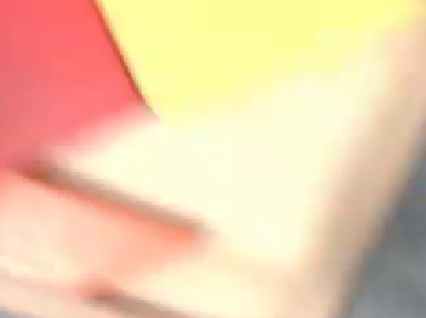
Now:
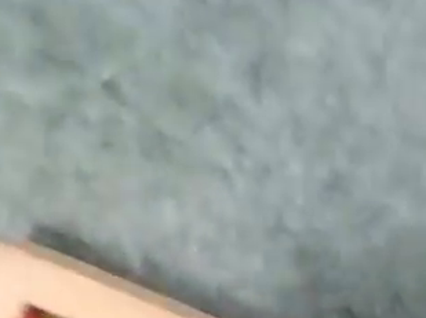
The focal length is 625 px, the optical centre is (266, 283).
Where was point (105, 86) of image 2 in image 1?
out of view
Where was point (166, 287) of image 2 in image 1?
out of view
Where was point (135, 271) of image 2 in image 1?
out of view
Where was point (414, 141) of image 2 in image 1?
out of view
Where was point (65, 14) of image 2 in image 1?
out of view
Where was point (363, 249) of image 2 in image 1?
out of view
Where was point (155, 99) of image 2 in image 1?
out of view
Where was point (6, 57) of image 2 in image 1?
out of view
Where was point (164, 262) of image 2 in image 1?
out of view
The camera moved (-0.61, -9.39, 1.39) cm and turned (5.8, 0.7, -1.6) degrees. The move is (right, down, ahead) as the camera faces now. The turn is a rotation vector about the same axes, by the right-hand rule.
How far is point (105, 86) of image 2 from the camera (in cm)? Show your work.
Same point in image 1: out of view, so can't triangulate
Estimated depth: about 12.7 cm
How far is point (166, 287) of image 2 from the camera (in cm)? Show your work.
Same point in image 1: out of view, so can't triangulate
Estimated depth: about 13.4 cm
